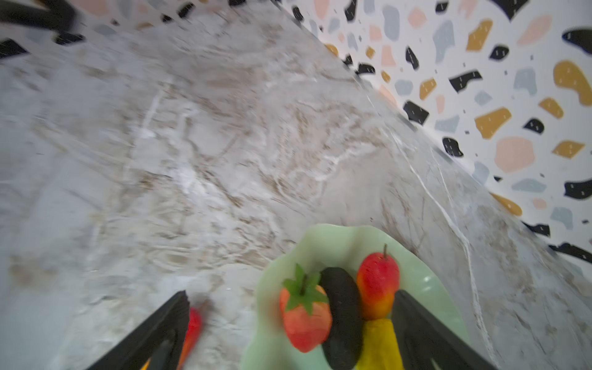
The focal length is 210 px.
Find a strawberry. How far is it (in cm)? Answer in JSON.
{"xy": [305, 309], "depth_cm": 18.7}
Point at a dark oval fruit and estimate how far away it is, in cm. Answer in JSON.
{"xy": [342, 346], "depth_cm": 20.3}
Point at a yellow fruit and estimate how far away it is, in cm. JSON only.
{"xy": [381, 356], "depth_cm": 19.2}
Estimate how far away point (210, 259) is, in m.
0.263
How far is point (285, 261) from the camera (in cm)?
21.6
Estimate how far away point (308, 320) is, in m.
0.186
